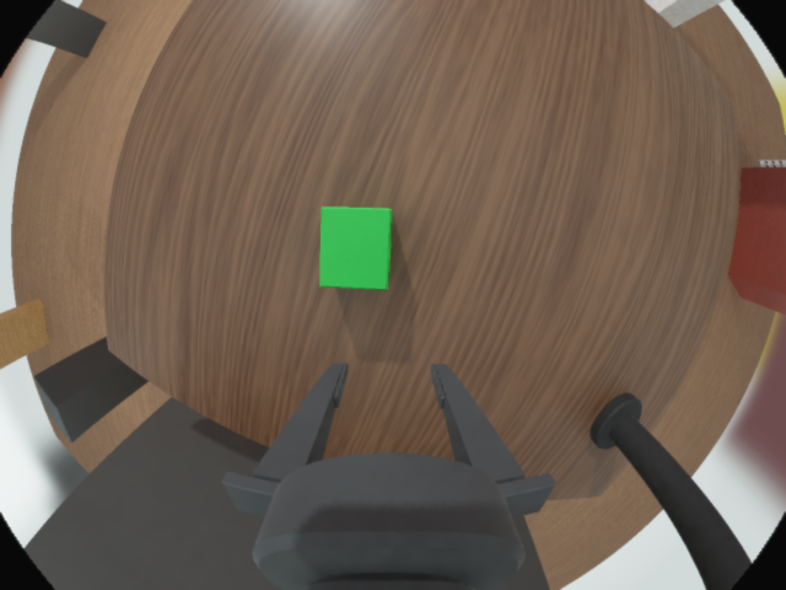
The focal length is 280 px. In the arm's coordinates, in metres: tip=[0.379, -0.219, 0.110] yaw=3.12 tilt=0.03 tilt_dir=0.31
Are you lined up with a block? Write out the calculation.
Block: pixel (355, 247)
Going straight down, the gripper lands at: (392, 320)
Gap right in the image ≈ -0.027 m
Gap up in the image ≈ 0.069 m
Image right, in the arm's axes = (cos(yaw), sin(yaw)) = (cos(3.12), sin(3.12)) = (-1.000, 0.022)
Image up, in the arm's axes = (-sin(yaw), cos(yaw)) = (-0.022, -1.000)
Move = gap right × image right + gap up × image up = -0.027 × (-1.000, 0.022) + 0.069 × (-0.022, -1.000) = (0.025, -0.070) m
Goal = tip + move = (0.379, -0.219) + (0.025, -0.070) = (0.404, -0.289) m
Distance to move = √(0.025² + (-0.070)²) = 0.074 m
Lined up (within 0.02 m)? 0.074 ≥ 0.02, so no
